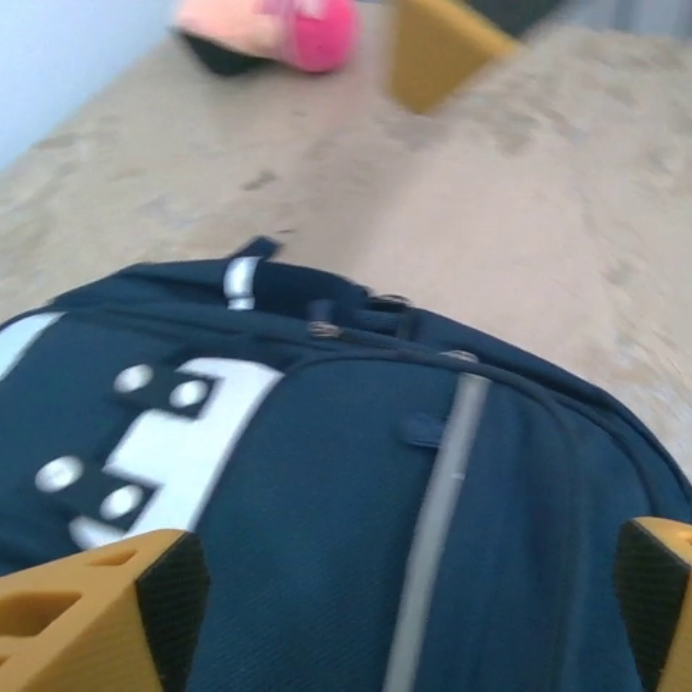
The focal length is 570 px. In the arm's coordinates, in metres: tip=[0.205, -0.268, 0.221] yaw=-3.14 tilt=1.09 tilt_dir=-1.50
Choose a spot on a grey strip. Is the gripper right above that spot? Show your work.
Grey strip: at (449, 475)
Going straight down, the gripper lands at: (452, 652)
Error right in the image: about 0.001 m
Error up in the image: about 0.059 m
Image right, in the arm's axes = (cos(yaw), sin(yaw)) = (cos(-3.14), sin(-3.14)) = (-1.000, -0.002)
Image up, in the arm's axes = (-sin(yaw), cos(yaw)) = (0.002, -1.000)
Move = error right * image right + error up * image up = 0.001 * (-1.000, -0.002) + 0.059 * (0.002, -1.000) = (-0.001, -0.059) m
Target = tip + move = (0.205, -0.268) + (-0.001, -0.059) = (0.204, -0.327) m
Distance to move = sqrt((-0.001)^2 + (-0.059)^2) = 0.059 m
Lined up (within 0.02 m)? 0.059 >= 0.02, so no
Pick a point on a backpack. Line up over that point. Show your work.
Backpack: at (407, 493)
Going straight down, the gripper lands at: (452, 652)
Error right in the image: about -0.015 m
Error up in the image: about 0.053 m
Image right, in the arm's axes = (cos(yaw), sin(yaw)) = (cos(-3.14), sin(-3.14)) = (-1.000, -0.002)
Image up, in the arm's axes = (-sin(yaw), cos(yaw)) = (0.002, -1.000)
Move = error right * image right + error up * image up = -0.015 * (-1.000, -0.002) + 0.053 * (0.002, -1.000) = (0.015, -0.053) m
Target = tip + move = (0.205, -0.268) + (0.015, -0.053) = (0.220, -0.321) m
Distance to move = sqrt(0.015^2 + (-0.053)^2) = 0.055 m
Already lined up (within 0.02 m)? 0.055 >= 0.02, so no
